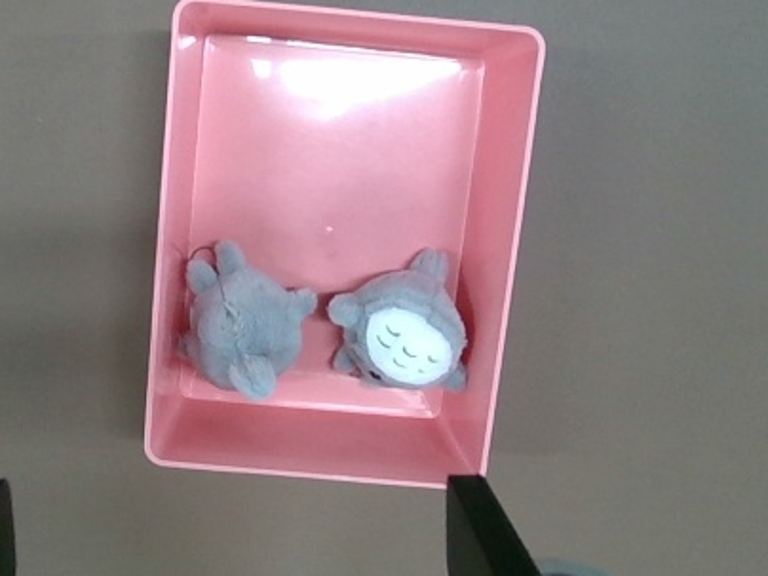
the pink bin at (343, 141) up/down from approach axis (gripper frame) = 7.4 cm up.
TCP approach offset of the pink bin = 42.3 cm.
the pink bin left or right of hand = Right.
distance from fingertips to the grey plush toy at (242, 341) = 36.6 cm.
